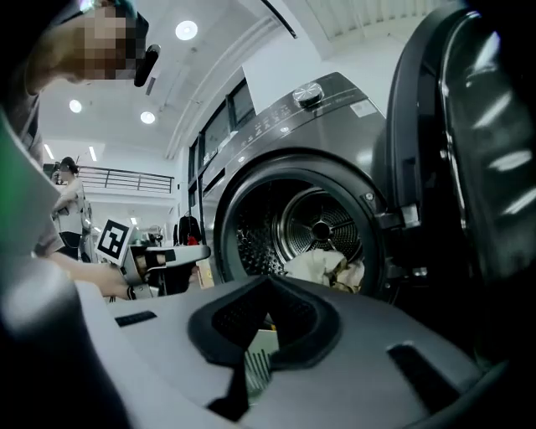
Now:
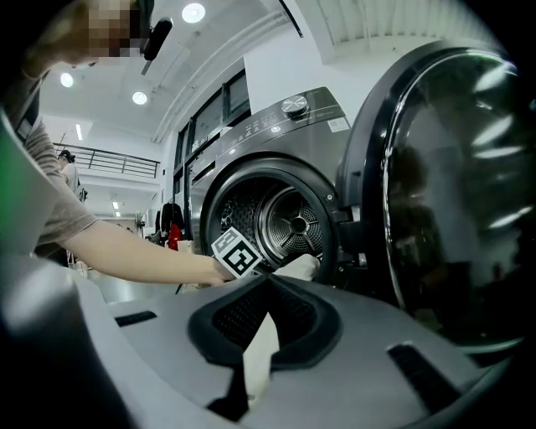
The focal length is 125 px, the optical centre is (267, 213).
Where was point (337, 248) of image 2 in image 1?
[384, 260]
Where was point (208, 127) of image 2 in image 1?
[217, 140]
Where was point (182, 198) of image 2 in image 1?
[197, 211]
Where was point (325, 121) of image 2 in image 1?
[347, 106]
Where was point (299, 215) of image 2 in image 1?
[320, 220]
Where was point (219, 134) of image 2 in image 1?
[227, 142]
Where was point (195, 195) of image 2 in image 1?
[207, 206]
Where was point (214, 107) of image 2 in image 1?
[221, 119]
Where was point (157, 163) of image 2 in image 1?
[172, 179]
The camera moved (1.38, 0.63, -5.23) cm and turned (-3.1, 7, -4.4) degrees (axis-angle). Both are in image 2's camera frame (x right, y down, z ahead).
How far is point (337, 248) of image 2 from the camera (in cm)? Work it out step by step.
Same point in image 1: (384, 260)
Lens distortion: too large to triangulate
Estimated depth ≈ 22.1 cm
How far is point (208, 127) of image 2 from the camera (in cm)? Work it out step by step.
Same point in image 1: (217, 140)
Lens distortion: too large to triangulate
Estimated depth ≈ 287.3 cm
